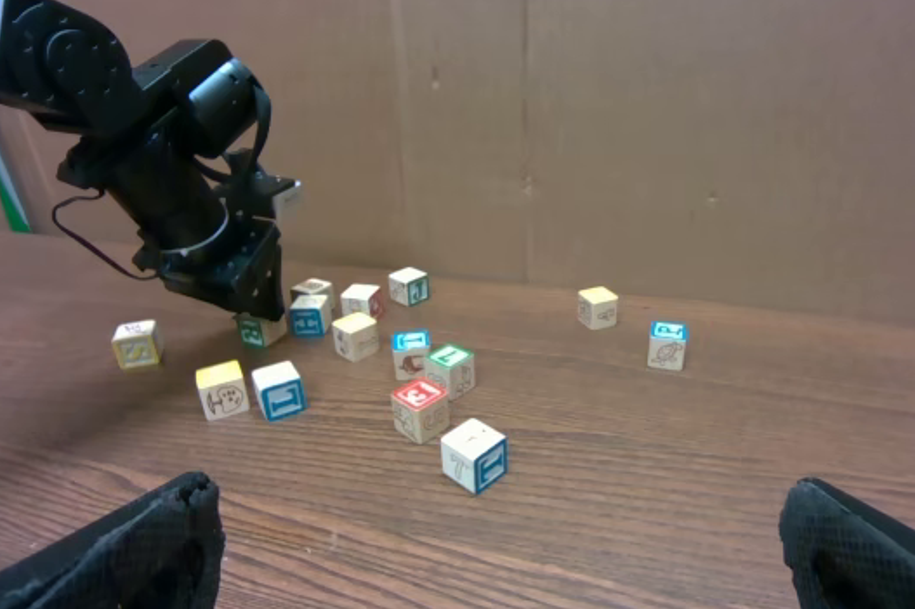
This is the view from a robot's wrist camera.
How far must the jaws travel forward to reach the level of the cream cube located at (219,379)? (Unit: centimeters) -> 28.4 cm.
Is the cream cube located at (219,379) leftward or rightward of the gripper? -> Left.
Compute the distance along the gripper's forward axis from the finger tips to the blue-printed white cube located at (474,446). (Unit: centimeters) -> 20.8 cm.
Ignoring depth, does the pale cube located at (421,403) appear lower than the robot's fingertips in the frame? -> No.
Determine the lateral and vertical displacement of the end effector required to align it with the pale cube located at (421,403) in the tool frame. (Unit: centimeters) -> Left 6.7 cm, down 15.9 cm.
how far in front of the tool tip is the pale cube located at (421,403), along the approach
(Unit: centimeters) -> 25.4 cm.
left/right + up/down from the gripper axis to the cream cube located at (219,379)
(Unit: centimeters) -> Left 22.3 cm, down 15.9 cm.
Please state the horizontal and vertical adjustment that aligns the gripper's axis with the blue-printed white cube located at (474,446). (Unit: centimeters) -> Left 2.6 cm, down 15.9 cm.
